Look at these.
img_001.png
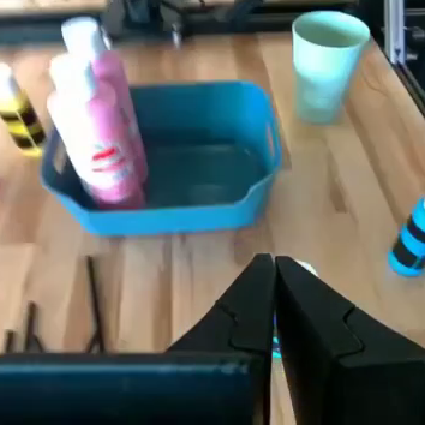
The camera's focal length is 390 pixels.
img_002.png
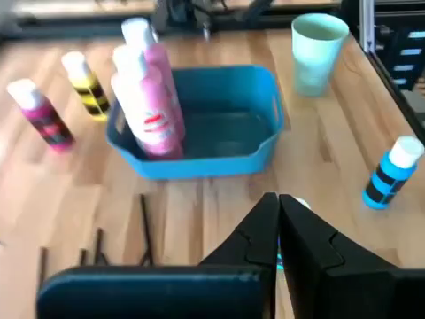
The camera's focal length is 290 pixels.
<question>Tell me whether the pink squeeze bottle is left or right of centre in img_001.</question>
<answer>Left</answer>
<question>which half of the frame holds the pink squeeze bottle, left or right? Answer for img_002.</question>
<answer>Left</answer>
